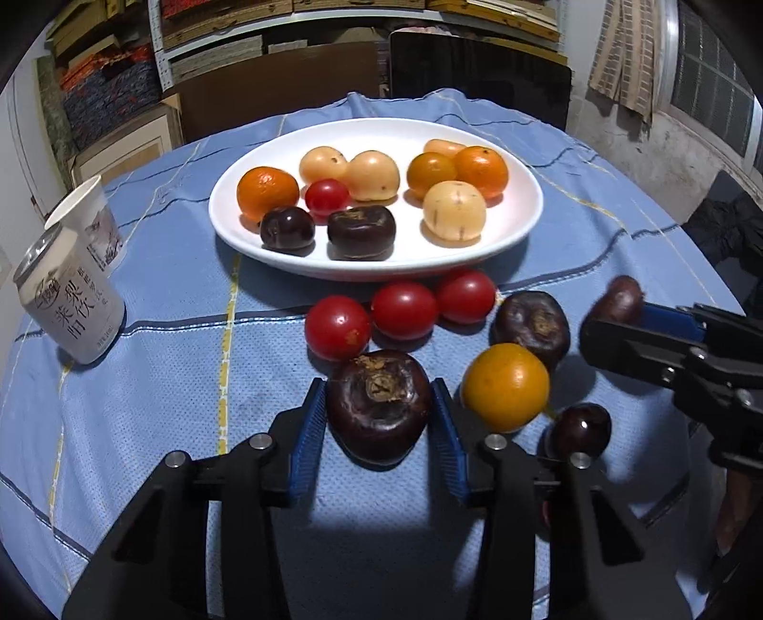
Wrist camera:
Teleop here, how wide is the chestnut @ (377, 395) so I can set the jaws? In meters, please.

0.040

Need the closer of the white oval plate @ (401, 139) and the pale yellow fruit @ (454, 205) to the camera.

pale yellow fruit

What distance separates the chestnut @ (377, 395) from the camera? In meters, please.

0.107

